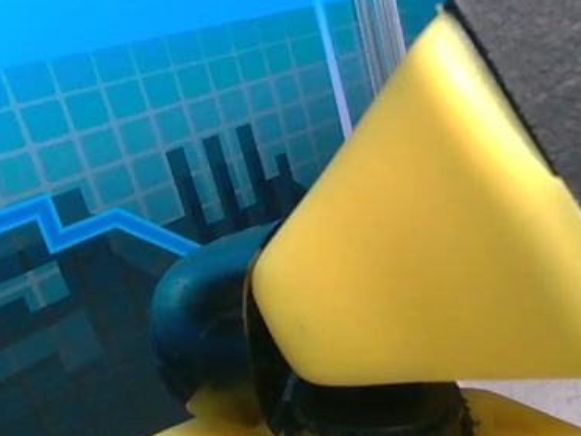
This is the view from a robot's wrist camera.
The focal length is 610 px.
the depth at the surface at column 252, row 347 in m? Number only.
0.066
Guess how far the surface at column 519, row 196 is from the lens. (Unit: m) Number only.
0.046
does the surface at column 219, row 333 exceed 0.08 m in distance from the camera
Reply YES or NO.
NO
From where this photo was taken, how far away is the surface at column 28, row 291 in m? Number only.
0.543
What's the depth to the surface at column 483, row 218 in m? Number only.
0.048
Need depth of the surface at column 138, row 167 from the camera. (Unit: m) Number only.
0.597
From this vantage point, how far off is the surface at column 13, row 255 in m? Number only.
0.533
